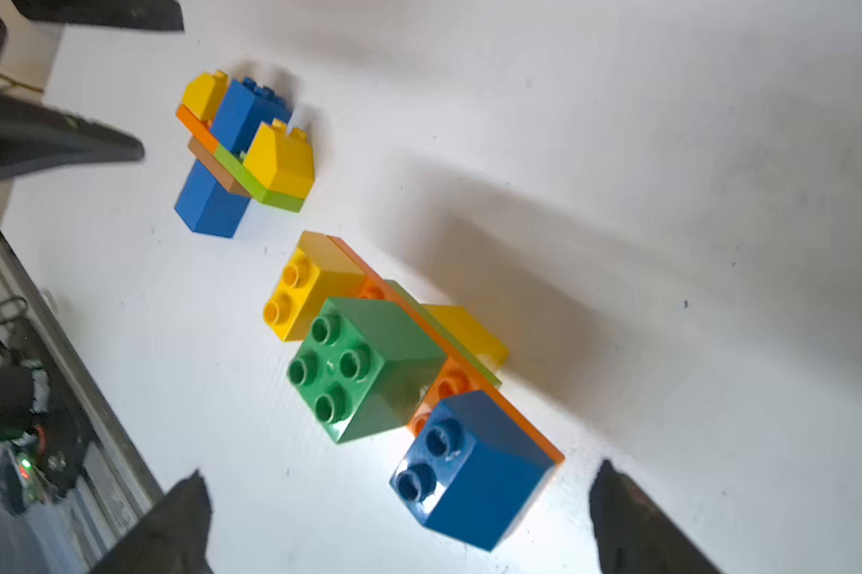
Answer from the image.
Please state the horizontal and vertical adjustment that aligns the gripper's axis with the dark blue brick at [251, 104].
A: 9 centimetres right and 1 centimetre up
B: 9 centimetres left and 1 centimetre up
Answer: B
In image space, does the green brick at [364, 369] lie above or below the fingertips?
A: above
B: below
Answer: A
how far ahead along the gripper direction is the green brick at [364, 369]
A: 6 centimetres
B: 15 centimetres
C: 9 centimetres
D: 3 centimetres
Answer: A
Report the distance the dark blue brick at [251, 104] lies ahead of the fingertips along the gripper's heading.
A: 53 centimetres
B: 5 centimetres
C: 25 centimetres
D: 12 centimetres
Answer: C
